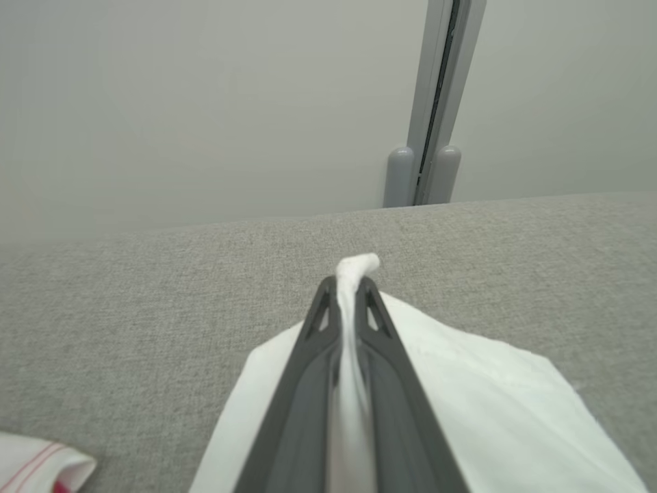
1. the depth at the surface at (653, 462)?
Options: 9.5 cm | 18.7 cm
9.5 cm
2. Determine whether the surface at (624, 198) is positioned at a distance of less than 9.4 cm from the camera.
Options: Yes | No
No
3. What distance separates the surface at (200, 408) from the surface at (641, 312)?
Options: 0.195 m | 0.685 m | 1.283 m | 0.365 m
0.195 m
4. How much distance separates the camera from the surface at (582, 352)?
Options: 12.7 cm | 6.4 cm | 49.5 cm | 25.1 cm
12.7 cm
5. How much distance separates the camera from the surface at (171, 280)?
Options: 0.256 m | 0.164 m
0.164 m
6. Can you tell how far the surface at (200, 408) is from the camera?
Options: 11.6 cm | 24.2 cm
11.6 cm
